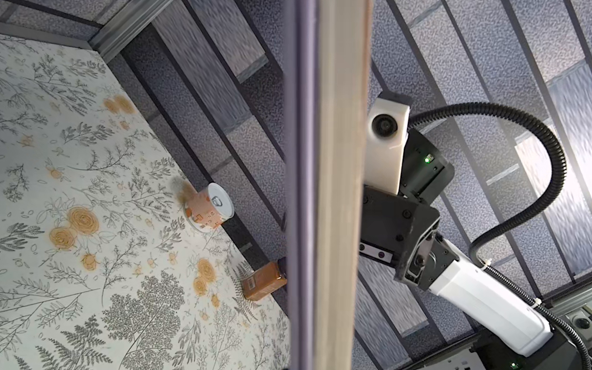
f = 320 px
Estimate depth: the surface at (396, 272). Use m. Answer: It's roughly 0.258 m from the lens.
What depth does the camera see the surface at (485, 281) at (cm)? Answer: Its depth is about 38.1 cm.
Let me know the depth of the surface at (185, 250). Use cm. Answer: Roughly 56.5 cm from the viewpoint.
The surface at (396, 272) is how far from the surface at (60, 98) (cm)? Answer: approx 53.7 cm
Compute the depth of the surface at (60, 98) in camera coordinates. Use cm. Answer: Its depth is about 50.5 cm.
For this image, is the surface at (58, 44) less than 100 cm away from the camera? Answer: Yes.
